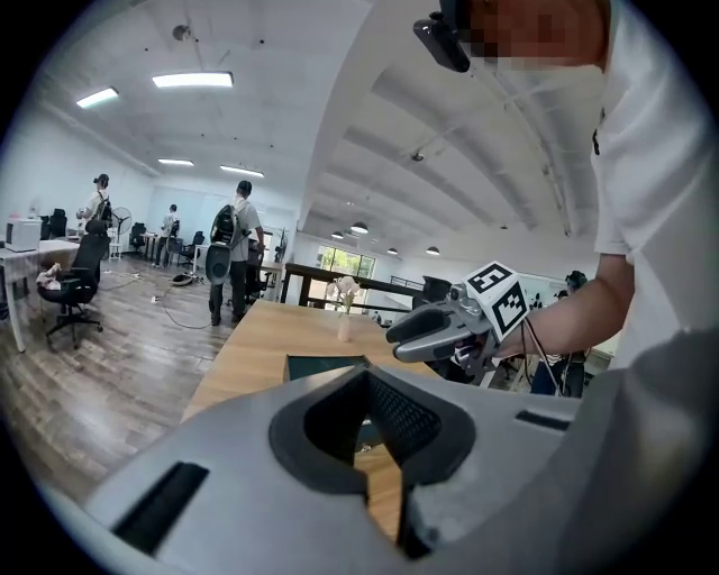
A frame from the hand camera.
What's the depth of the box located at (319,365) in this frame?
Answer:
0.43 meters
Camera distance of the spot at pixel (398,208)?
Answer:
5.57 meters
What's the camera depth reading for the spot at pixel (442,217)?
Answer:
5.43 meters
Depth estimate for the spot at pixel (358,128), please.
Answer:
2.59 meters
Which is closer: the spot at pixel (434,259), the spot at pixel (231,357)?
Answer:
The spot at pixel (231,357)
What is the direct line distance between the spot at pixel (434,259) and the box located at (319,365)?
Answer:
6.39 meters
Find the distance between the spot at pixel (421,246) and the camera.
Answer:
6.19 meters
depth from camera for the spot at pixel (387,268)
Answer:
6.17 meters
